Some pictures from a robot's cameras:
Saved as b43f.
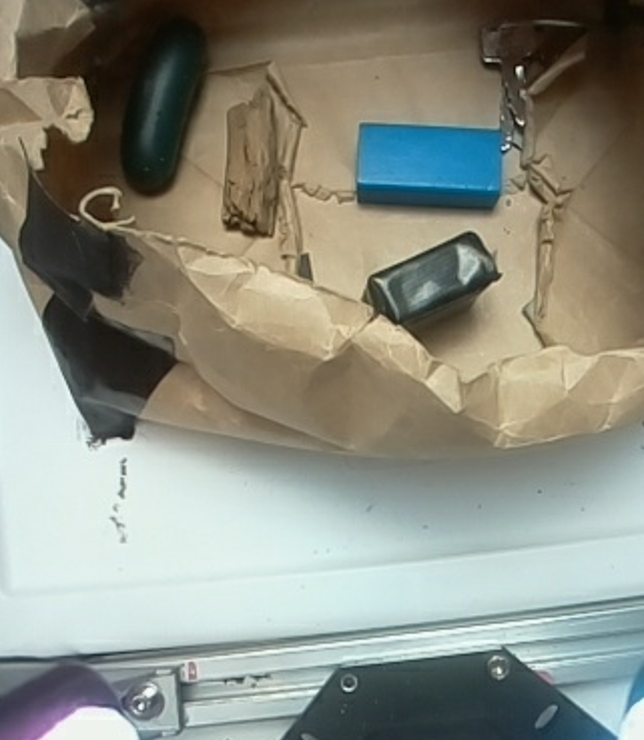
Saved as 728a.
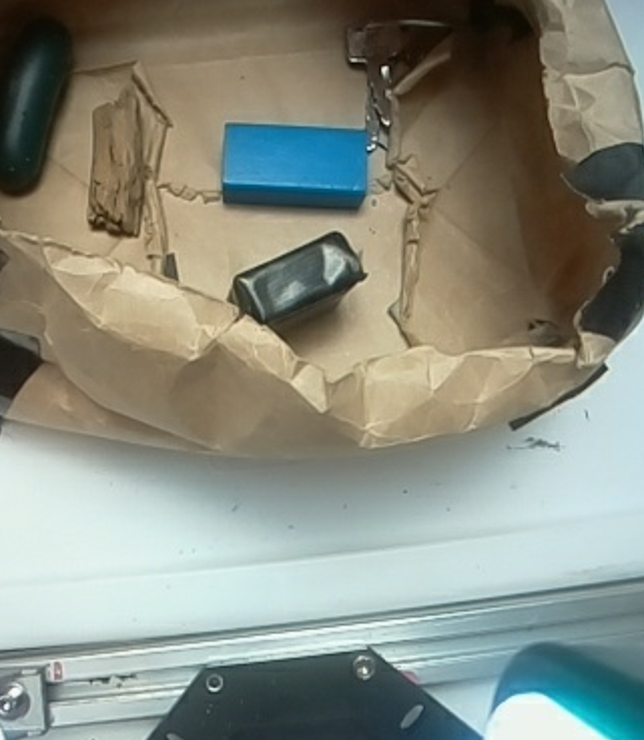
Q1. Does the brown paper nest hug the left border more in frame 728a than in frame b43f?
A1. yes

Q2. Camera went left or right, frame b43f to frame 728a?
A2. right

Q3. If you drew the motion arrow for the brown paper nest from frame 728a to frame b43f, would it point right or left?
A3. right

